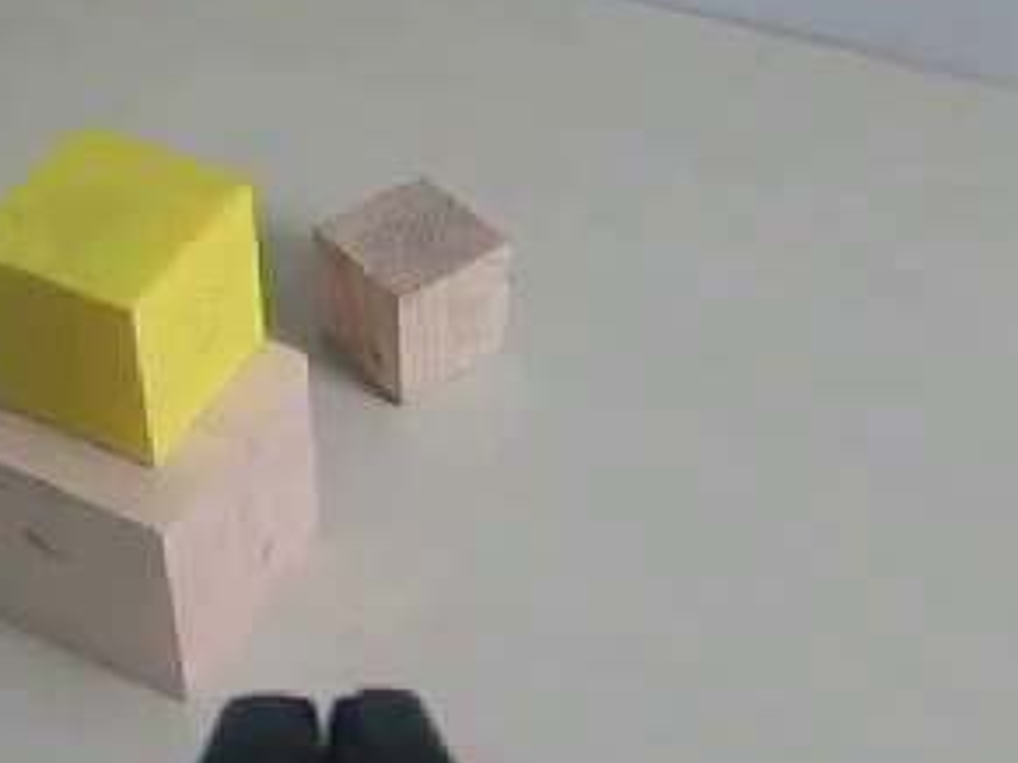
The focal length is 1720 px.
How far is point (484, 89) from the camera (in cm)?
73.8
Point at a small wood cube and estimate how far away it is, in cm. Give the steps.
Location: (414, 260)
Opposite edges: (372, 197), (460, 373)
Size in the image = √((460 - 372)² + (373 - 197)²) = 197 px
True size ≈ 6.9 cm
Depth = focal length × true size / size in the image = 1720 × 6.9 / 197 = 60.2 cm
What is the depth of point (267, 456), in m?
0.503
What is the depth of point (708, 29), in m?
0.761
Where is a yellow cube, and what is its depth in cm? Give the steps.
Location: (110, 278)
Opposite edges: (57, 428), (160, 153)
Size in the image = √((160 - 57)² + (428 - 153)²) = 294 px
True size ≈ 8.2 cm
Depth = focal length × true size / size in the image = 1720 × 8.2 / 294 = 48.0 cm
